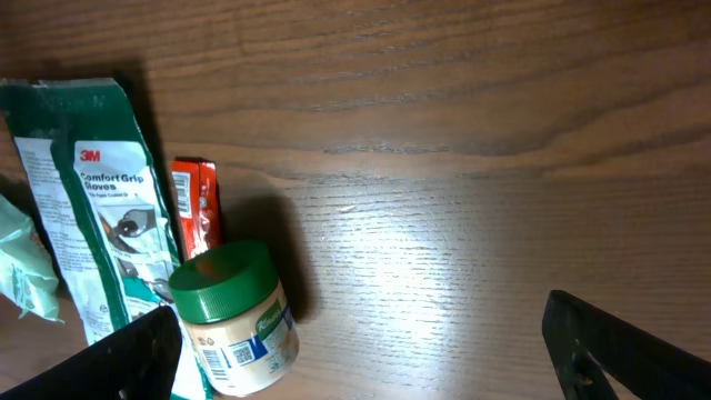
The point at (137, 195) vs the point at (522, 277): is the first one farther from the camera?

yes

The point at (657, 323) vs the point at (127, 213): is the first one farther from the camera?

no

What is the distance between the point at (522, 277) and the point at (657, 323), measured point to point (millimeters)?

approximately 79 mm

distance camera the point at (288, 277)
Use millimeters.

approximately 268 mm

